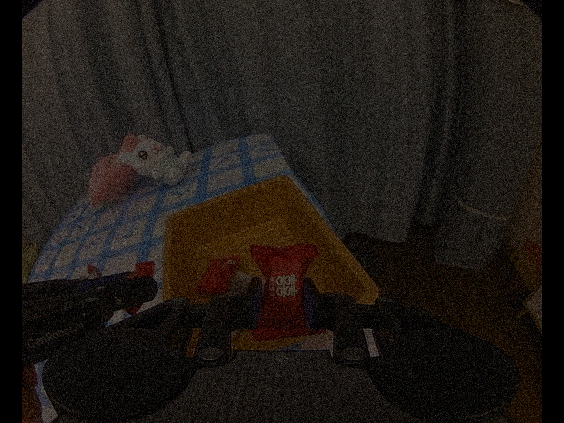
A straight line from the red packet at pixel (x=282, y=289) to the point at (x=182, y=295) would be 19.4 centimeters long.
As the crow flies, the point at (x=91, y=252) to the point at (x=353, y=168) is 105.3 centimeters.
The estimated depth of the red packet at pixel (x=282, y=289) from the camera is 12.4 centimeters.
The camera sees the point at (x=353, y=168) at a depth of 107.2 centimeters.
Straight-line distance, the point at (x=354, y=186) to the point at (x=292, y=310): 109.5 centimeters.
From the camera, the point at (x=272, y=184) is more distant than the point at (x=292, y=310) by 27.7 centimeters.
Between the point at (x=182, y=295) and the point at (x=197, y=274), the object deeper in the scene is the point at (x=197, y=274).
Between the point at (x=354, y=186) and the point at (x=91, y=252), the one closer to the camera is the point at (x=91, y=252).
